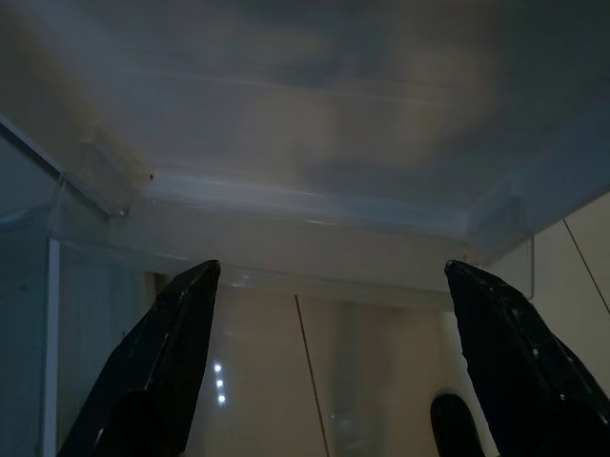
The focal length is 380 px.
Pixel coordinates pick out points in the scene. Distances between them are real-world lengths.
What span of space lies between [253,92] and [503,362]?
25.3 centimetres

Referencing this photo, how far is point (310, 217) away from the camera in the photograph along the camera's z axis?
0.392m

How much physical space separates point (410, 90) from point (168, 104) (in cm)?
19.2

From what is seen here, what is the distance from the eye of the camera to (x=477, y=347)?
0.093 metres

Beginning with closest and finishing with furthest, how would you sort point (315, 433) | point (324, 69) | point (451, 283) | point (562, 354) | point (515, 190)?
point (562, 354), point (451, 283), point (324, 69), point (515, 190), point (315, 433)

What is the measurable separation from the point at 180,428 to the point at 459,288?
7.8cm

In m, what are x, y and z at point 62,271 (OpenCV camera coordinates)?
(-0.272, 0.046, 0.419)

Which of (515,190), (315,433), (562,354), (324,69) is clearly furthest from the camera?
(315,433)

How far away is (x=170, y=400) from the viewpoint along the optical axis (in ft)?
0.244

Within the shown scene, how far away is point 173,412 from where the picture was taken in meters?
0.076

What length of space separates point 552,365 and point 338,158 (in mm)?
292

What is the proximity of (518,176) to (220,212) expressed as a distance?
0.288m

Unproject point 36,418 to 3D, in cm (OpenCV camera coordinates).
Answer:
(-27.6, 19.3, 38.5)

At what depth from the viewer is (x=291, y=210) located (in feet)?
1.294

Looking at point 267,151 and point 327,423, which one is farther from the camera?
point 327,423

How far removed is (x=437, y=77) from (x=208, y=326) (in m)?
0.221

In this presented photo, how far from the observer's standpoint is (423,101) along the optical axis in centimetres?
26.8

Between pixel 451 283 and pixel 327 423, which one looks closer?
pixel 451 283

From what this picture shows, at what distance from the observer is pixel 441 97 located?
0.263 metres

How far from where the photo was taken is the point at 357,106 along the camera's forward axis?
0.280 m

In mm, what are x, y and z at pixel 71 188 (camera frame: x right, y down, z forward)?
(-212, -37, 341)

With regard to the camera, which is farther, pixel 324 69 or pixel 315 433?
pixel 315 433

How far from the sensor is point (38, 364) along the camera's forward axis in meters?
0.393
